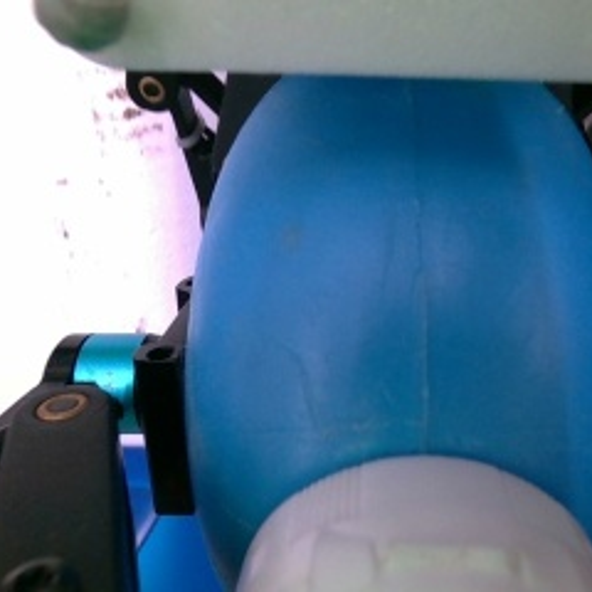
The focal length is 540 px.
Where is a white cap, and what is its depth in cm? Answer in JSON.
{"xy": [425, 538], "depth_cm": 5.0}
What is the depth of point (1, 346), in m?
0.356
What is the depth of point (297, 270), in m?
0.064
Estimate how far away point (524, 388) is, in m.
0.063
